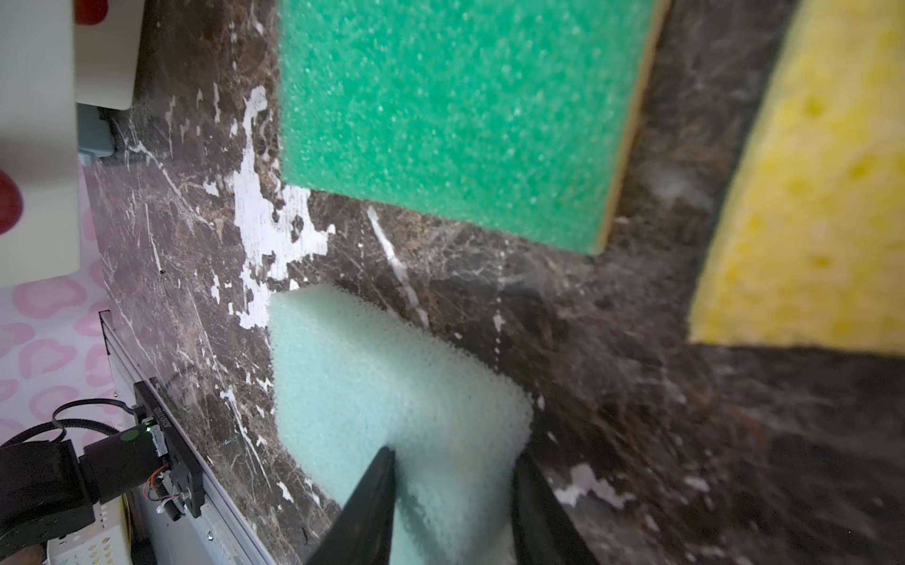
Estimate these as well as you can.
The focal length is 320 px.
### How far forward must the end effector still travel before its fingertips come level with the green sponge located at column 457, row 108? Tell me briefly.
2.3 centimetres along the approach axis.

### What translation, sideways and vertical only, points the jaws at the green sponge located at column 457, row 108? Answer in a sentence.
Move 0.1 centimetres right and 8.9 centimetres up.

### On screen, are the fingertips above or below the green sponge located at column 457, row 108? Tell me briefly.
The fingertips appear below the green sponge located at column 457, row 108 in the photo.

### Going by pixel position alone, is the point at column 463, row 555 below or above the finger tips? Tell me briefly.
The point at column 463, row 555 appears below the finger tips in the image.

